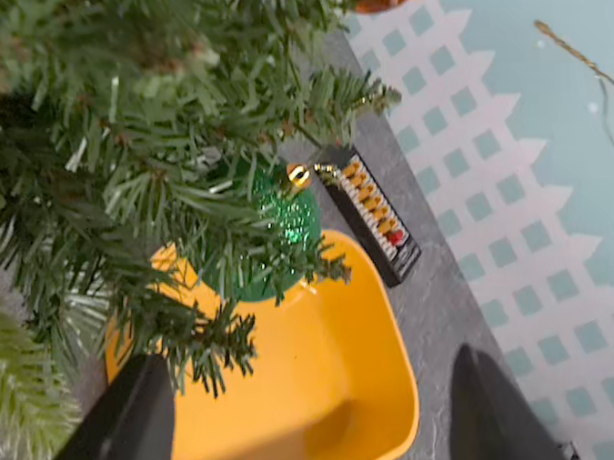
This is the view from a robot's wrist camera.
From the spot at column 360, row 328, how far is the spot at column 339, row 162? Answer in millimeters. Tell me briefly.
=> ~192 mm
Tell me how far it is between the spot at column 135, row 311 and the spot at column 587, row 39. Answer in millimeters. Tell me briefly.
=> Roughly 662 mm.
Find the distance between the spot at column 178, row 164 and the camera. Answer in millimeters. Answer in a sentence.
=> The spot at column 178, row 164 sits about 209 mm away.
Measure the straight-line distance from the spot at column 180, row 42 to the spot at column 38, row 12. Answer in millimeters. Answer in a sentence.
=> They're about 28 mm apart.
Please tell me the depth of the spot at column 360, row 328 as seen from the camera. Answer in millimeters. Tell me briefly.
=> Approximately 555 mm.
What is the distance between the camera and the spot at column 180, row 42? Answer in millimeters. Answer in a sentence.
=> It's about 103 mm away.
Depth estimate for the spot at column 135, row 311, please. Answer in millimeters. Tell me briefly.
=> Looks like 204 mm.
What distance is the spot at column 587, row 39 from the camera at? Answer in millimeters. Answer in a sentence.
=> Its depth is about 691 mm.
